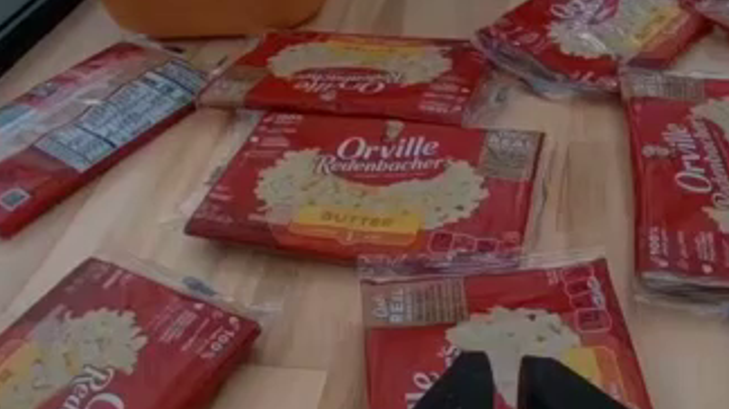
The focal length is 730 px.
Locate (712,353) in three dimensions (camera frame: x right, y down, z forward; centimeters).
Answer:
(13.9, 6.0, 27.5)

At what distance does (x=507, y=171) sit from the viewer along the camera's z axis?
367 millimetres

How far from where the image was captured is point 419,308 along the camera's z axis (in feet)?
0.991

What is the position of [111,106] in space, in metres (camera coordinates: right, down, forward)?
(-0.148, -0.057, 0.457)

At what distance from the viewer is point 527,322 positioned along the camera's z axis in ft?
0.945

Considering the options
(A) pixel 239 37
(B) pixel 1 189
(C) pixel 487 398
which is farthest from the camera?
(A) pixel 239 37

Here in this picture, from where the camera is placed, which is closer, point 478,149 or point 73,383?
point 73,383

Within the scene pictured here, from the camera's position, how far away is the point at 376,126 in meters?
0.406

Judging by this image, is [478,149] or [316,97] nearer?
[478,149]

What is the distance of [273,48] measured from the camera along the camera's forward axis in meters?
0.489

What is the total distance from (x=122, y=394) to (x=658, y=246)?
23.0 cm

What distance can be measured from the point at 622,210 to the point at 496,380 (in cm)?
12.8

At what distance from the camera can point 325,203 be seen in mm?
367

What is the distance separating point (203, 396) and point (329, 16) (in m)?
0.336

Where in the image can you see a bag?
[498, 340]

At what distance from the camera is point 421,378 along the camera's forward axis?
0.896ft

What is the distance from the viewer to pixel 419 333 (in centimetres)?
29.0

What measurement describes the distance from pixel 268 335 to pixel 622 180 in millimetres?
192
